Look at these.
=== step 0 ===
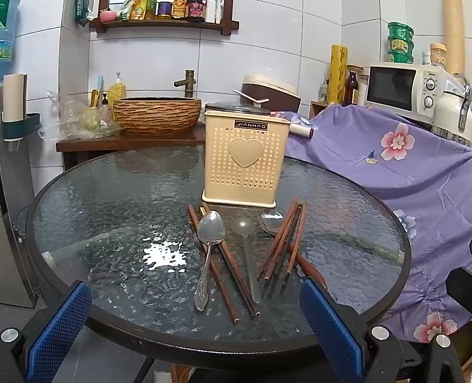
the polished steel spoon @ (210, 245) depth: 32.3cm
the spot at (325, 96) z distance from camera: 142.6cm
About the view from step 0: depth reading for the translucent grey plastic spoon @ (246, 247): 33.2cm
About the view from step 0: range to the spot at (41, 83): 75.0cm
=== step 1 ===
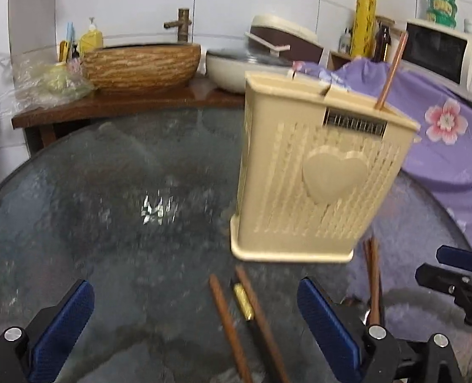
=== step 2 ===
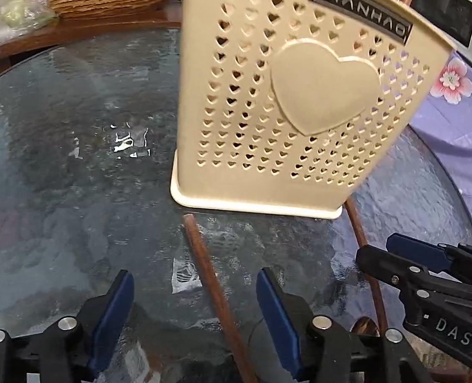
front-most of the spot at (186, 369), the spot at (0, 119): the spot at (186, 369)
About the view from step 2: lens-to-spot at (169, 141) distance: 21.4cm
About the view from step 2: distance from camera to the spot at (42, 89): 24.1cm
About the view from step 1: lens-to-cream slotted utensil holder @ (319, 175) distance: 18.9cm
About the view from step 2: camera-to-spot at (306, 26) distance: 8.7cm
